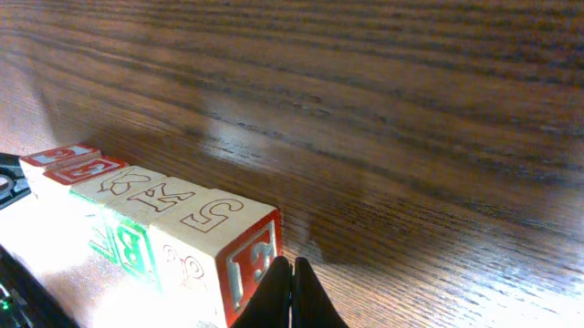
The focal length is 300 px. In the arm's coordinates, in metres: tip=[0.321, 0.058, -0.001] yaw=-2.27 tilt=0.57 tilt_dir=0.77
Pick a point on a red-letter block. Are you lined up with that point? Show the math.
Red-letter block: at (215, 241)
Spot straight below the gripper: (303, 255)
Gap right in the image ≈ -0.015 m
Gap up in the image ≈ 0.015 m
Image right, in the arm's axes = (cos(yaw), sin(yaw)) = (cos(-2.27), sin(-2.27)) = (-0.644, -0.765)
Image up, in the arm's axes = (-sin(yaw), cos(yaw)) = (0.765, -0.644)
Move = gap right × image right + gap up × image up = -0.015 × (-0.644, -0.765) + 0.015 × (0.765, -0.644) = (0.021, 0.002) m
Goal = tip + move = (0.321, 0.058) + (0.021, 0.002) = (0.342, 0.060) m
Distance to move = √(0.021² + 0.002²) = 0.021 m
Lined up (within 0.02 m)? 0.021 ≥ 0.02, so no
